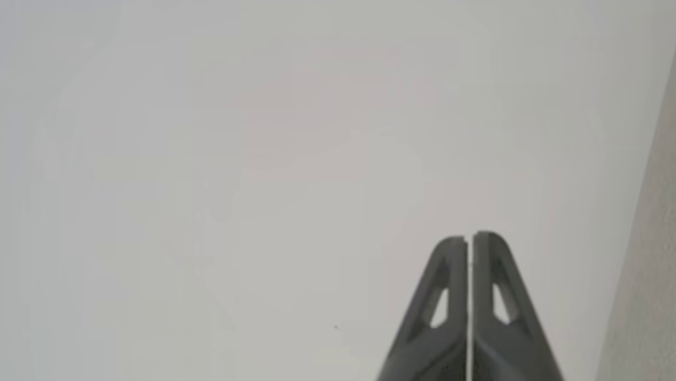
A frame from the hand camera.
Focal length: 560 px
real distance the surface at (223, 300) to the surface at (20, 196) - 9.1 in
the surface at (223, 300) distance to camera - 27.2 in
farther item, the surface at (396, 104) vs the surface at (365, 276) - The surface at (365, 276)
